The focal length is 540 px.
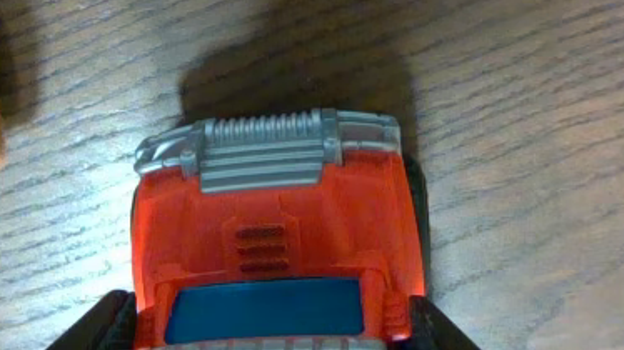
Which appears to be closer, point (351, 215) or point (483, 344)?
point (351, 215)

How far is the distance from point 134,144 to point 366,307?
0.08 meters

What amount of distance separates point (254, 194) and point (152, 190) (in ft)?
0.06

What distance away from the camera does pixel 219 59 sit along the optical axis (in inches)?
4.87

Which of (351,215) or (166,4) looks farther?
(166,4)

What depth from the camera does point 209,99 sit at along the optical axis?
12.8 cm

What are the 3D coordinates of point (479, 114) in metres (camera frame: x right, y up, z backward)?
(0.039, 0.015, -0.130)

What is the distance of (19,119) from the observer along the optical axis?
0.425ft

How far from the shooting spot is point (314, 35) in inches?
4.80

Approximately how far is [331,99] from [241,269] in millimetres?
51

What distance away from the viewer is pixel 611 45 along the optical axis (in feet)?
0.41

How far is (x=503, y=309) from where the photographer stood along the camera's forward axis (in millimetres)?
154

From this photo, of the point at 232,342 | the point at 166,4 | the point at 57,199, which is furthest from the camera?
the point at 57,199

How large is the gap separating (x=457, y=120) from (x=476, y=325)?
6.1 centimetres

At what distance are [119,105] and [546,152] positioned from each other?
0.340 ft

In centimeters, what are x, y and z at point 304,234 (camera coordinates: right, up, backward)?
(-0.2, -1.0, -9.4)

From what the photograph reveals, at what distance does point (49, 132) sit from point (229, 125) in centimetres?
6.0

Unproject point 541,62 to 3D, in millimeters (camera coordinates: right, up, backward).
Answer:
(51, 26, -125)

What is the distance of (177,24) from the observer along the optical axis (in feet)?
0.39

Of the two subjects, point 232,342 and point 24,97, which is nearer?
point 232,342

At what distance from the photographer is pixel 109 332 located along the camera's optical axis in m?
0.09

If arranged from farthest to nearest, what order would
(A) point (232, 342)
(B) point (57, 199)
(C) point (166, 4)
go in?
(B) point (57, 199) > (C) point (166, 4) > (A) point (232, 342)

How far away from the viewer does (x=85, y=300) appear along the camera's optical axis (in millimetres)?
153
